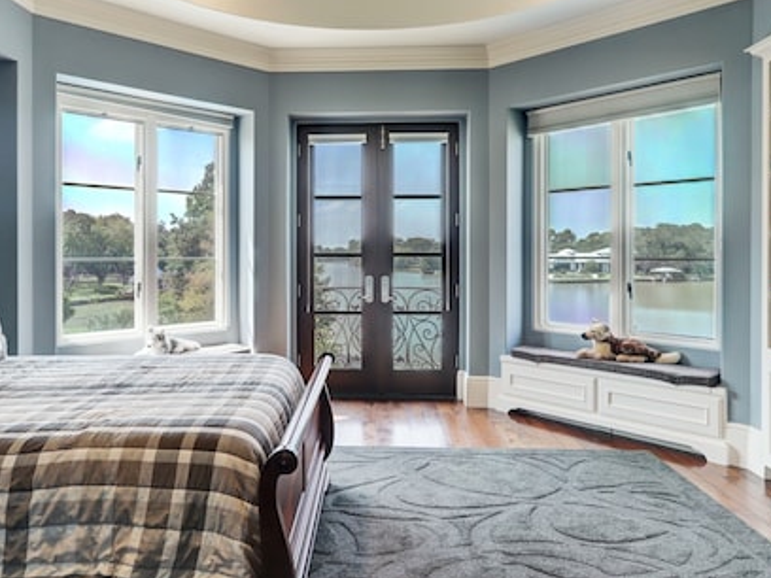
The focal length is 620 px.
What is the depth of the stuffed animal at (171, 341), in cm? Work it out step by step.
Edges: (149, 331), (198, 350)
Physical size ≈ 36.7 cm
Apparent size = sqrt((198 - 149)^2 + (350 - 331)^2) = 53 px
Distance from the camera = focal length * physical size / apparent size = 620 * 36.7 / 53 = 429.3 cm
